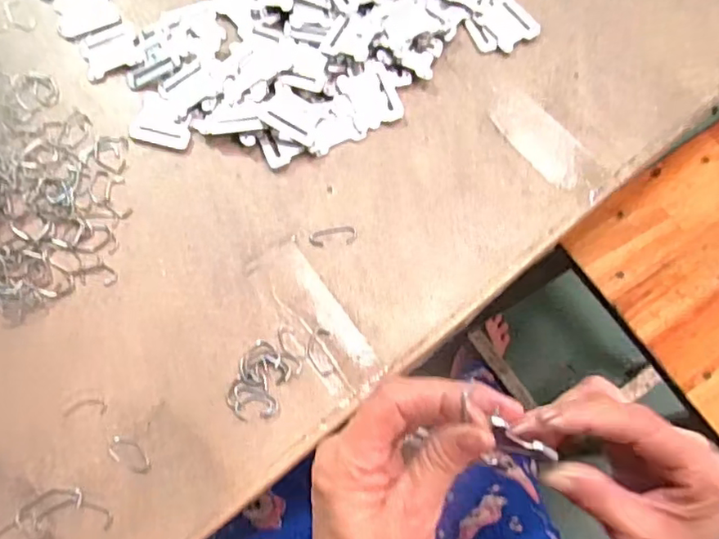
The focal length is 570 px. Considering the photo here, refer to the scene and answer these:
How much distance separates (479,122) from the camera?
0.495 m

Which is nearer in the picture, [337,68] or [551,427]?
[551,427]

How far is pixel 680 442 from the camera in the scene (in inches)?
10.68

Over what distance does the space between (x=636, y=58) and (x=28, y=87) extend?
0.543m

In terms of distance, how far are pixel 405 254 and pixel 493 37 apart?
22.5cm

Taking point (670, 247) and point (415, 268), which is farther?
point (670, 247)

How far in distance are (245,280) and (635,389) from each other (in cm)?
90.8

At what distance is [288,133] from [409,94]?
0.116 m

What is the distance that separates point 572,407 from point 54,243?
0.386 m

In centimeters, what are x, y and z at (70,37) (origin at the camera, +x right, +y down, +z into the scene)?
(-26.3, -21.1, 49.8)

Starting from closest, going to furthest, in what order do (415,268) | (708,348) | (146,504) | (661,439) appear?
(661,439) → (146,504) → (415,268) → (708,348)

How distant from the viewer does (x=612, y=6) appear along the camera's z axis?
53.7 cm

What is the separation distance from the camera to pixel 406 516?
242 mm

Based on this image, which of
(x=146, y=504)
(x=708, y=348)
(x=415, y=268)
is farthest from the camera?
(x=708, y=348)

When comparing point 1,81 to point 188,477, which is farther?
point 1,81

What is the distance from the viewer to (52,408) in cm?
40.9

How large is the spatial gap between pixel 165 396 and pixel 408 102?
314 mm

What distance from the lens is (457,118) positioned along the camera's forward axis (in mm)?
496

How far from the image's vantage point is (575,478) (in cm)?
26.8

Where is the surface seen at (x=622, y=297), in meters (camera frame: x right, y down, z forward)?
(0.282, 0.029, 0.631)

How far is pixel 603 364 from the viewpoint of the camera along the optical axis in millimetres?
1190

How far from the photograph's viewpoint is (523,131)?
50.2 cm

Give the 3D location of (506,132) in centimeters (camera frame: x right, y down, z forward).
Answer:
(12.7, -12.0, 49.7)
